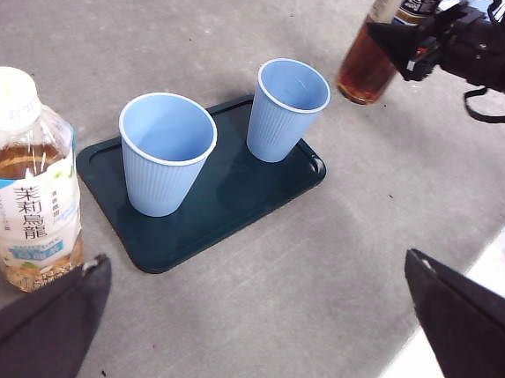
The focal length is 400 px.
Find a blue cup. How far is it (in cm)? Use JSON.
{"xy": [169, 133], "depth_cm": 39.7}
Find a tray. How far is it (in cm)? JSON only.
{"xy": [238, 188], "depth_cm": 46.5}
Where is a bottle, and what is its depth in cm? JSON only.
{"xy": [26, 196], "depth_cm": 23.1}
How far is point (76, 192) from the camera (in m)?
0.272
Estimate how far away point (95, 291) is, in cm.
11.1
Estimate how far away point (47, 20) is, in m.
0.539
